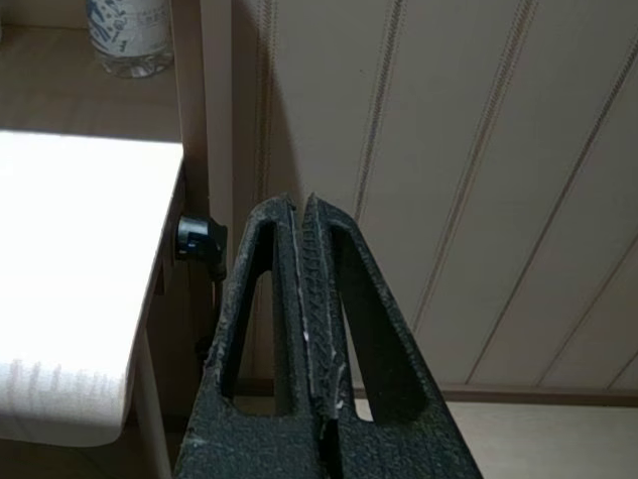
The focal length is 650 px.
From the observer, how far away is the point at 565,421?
120.5 centimetres

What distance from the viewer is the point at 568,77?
665 mm

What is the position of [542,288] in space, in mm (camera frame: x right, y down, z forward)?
(294, 66, 908)

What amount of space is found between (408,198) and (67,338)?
1.630ft

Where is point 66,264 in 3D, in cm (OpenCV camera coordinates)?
(-15.2, 1.5, 37.3)

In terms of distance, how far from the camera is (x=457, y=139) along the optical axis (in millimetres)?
711

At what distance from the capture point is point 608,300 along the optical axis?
93.2cm

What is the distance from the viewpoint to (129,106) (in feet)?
1.59

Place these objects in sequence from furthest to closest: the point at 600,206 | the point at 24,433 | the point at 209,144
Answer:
1. the point at 600,206
2. the point at 209,144
3. the point at 24,433

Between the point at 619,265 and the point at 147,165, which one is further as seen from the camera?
the point at 619,265

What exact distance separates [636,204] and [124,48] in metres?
0.61

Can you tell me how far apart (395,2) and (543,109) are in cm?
21.0

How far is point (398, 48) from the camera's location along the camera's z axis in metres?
0.61

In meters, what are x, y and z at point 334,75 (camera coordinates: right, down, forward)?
(0.012, -0.157, 0.628)

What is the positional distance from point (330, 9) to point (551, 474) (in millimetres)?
905

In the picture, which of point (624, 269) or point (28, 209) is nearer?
point (28, 209)

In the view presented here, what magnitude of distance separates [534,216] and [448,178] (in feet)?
0.42

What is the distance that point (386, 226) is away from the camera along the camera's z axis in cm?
79.4

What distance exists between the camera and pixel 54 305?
0.35 metres

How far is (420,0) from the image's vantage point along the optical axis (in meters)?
0.58

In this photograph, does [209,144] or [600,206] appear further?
[600,206]

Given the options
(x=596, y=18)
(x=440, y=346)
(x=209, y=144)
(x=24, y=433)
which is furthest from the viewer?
(x=440, y=346)

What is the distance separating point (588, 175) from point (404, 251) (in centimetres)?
22.2
